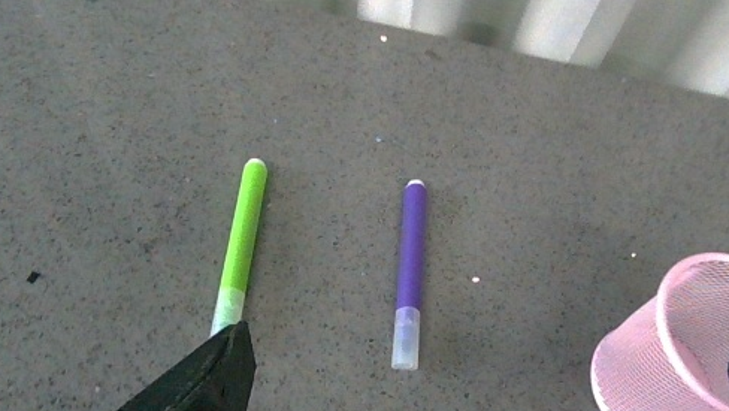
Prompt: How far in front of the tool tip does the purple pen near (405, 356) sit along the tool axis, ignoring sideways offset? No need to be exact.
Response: 7 inches

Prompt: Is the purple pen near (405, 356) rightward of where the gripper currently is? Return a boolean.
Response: false

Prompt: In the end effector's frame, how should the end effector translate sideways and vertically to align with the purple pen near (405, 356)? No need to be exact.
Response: 1 inch to the left, 7 inches down

